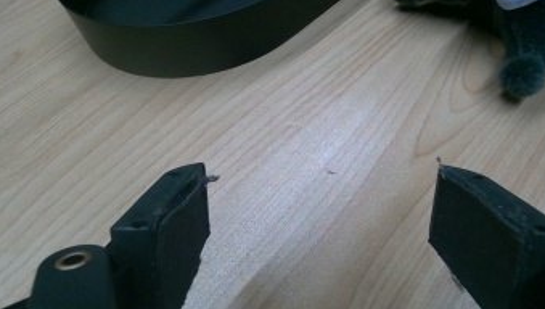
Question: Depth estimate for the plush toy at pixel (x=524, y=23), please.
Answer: Maybe 145 millimetres.

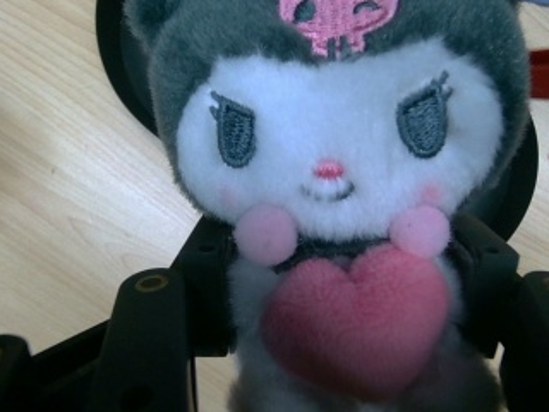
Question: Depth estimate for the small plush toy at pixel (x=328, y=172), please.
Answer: Maybe 59 millimetres.

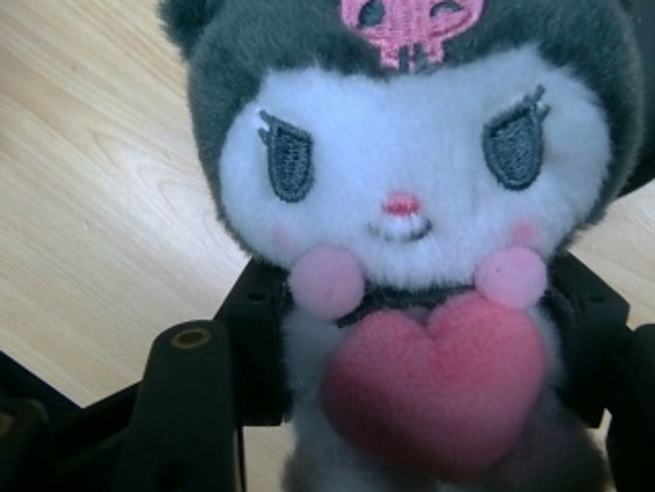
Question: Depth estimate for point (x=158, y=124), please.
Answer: Maybe 252 millimetres.

